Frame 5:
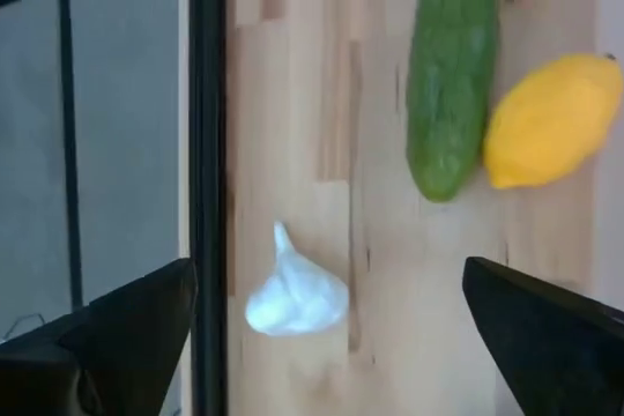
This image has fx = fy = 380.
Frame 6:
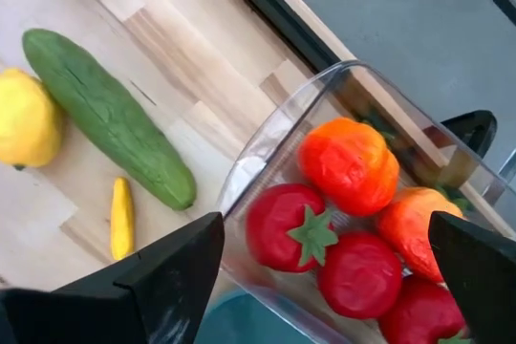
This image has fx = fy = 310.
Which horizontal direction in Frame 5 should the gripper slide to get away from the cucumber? Left
